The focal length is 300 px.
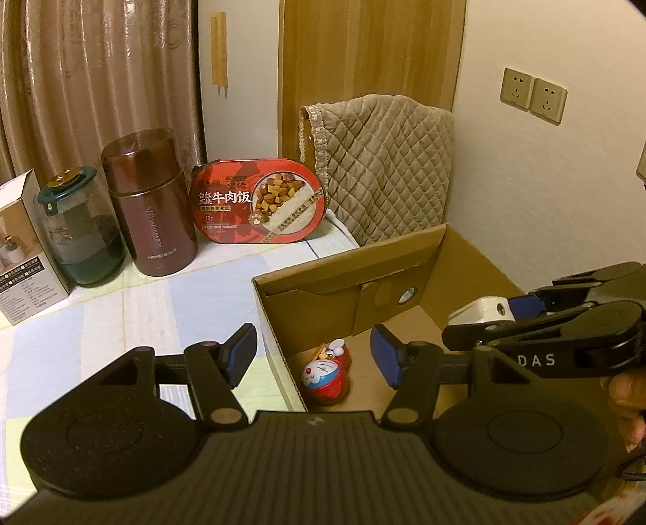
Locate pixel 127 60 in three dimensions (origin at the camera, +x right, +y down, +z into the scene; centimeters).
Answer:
(-70.0, -73.3, 78.6)

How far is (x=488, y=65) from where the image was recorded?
542 millimetres

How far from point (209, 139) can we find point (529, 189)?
1091mm

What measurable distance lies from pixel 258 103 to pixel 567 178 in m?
0.695

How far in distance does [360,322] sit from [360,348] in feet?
0.097

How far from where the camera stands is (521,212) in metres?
0.624

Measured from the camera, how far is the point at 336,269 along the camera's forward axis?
25.9 centimetres

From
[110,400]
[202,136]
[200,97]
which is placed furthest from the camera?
[202,136]

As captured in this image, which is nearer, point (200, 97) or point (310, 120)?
point (310, 120)

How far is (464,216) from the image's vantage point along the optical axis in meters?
0.790

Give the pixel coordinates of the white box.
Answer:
[28,250]

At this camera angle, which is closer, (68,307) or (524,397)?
(524,397)

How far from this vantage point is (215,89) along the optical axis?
81.2cm

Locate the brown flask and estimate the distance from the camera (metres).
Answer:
(155,210), 0.352 metres

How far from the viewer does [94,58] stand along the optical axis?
71.7 centimetres

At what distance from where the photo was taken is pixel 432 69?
1.908 ft

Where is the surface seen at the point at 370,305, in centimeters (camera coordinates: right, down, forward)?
(5.9, 5.2, 31.7)

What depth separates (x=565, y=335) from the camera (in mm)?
98

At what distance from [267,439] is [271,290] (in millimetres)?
192
